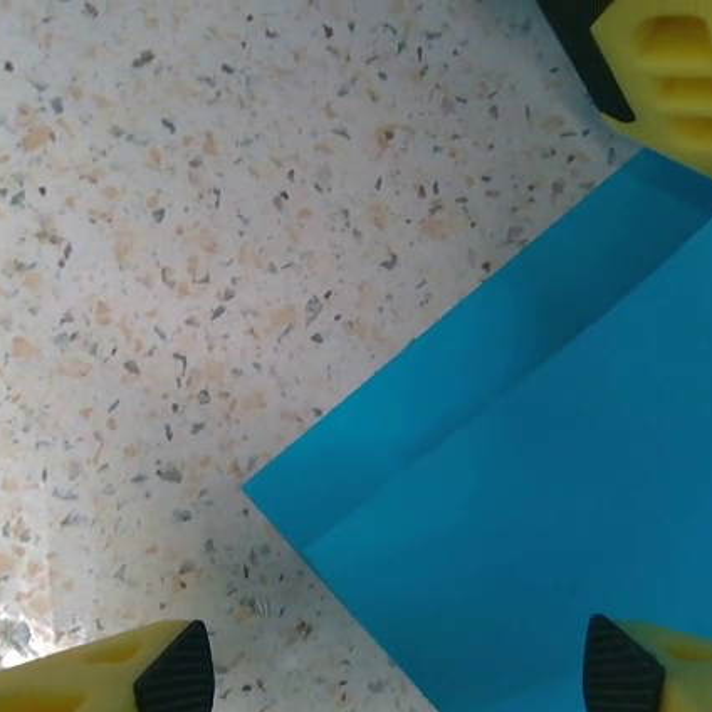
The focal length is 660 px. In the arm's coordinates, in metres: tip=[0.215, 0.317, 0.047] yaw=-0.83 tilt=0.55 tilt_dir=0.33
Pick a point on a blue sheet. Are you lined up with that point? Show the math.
Blue sheet: pixel (650, 479)
Going straight down, the gripper lands at: (393, 644)
Error right in the image ~ 0.047 m
Error up in the image ~ 0.023 m
Image right, in the arm's axes = (cos(yaw), sin(yaw)) = (cos(-0.83), sin(-0.83)) = (0.675, -0.738)
Image up, in the arm's axes = (-sin(yaw), cos(yaw)) = (0.738, 0.675)
Move = error right * image right + error up * image up = 0.047 * (0.675, -0.738) + 0.023 * (0.738, 0.675) = (0.049, -0.019) m
Target = tip + move = (0.215, 0.317) + (0.049, -0.019) = (0.264, 0.298) m
Distance to move = sqrt(0.049**2 + (-0.019)**2) = 0.053 m
Lined up (within 0.02 m)? 0.053 >= 0.02, so no
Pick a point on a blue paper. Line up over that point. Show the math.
Blue paper: pixel (643, 214)
Going straight down, the gripper lands at: (393, 644)
Error right in the image ~ 0.064 m
Error up in the image ~ 0.079 m
Image right, in the arm's axes = (cos(yaw), sin(yaw)) = (cos(-0.83), sin(-0.83)) = (0.675, -0.738)
Image up, in the arm's axes = (-sin(yaw), cos(yaw)) = (0.738, 0.675)
Move = error right * image right + error up * image up = 0.064 * (0.675, -0.738) + 0.079 * (0.738, 0.675) = (0.102, 0.006) m
Target = tip + move = (0.215, 0.317) + (0.102, 0.006) = (0.317, 0.323) m
Distance to move = sqrt(0.102**2 + 0.006**2) = 0.102 m
Lined up already (within 0.02 m)? 0.102 >= 0.02, so no
